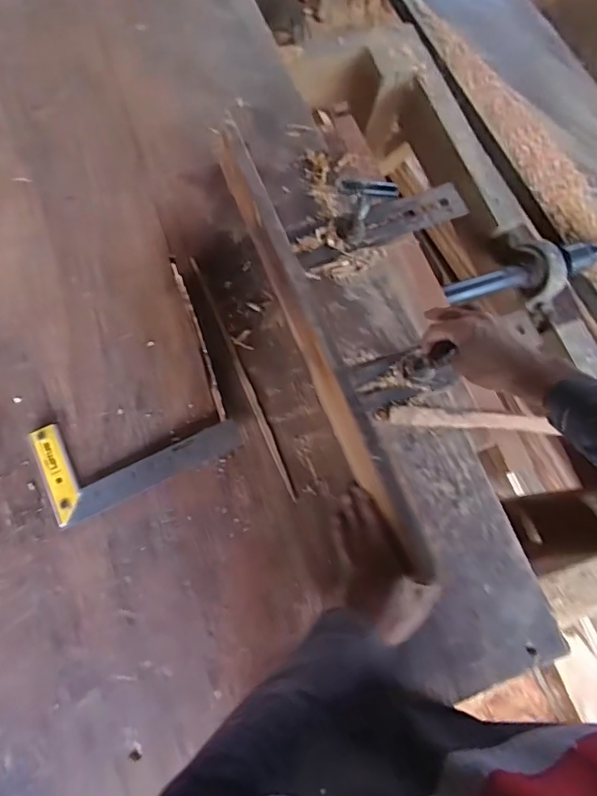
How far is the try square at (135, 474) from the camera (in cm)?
65.8
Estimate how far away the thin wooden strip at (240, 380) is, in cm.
70.1
